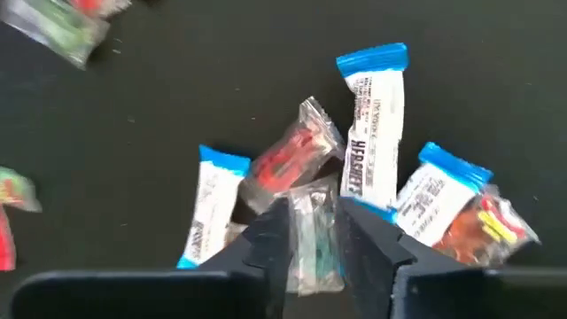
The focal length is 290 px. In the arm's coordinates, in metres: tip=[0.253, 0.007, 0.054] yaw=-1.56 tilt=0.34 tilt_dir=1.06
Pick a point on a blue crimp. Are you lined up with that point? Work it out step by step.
Blue crimp: pixel (384, 58)
Spot straight below the gripper: (337, 174)
Offset right in the image ≈ 0.022 m
Offset up in the image ≈ 0.059 m
Image right, in the arm's axes = (cos(yaw), sin(yaw)) = (cos(-1.56), sin(-1.56)) = (0.011, -1.000)
Image up, in the arm's axes = (-sin(yaw), cos(yaw)) = (1.000, 0.011)
Move = offset right × image right + offset up × image up = 0.022 × (0.011, -1.000) + 0.059 × (1.000, 0.011) = (0.059, -0.021) m
New position = tip + move = (0.253, 0.007) + (0.059, -0.021) = (0.312, -0.014) m
Distance to move = √(0.059² + (-0.021)²) = 0.063 m
Lined up (within 0.02 m)? 0.063 ≥ 0.02, so no
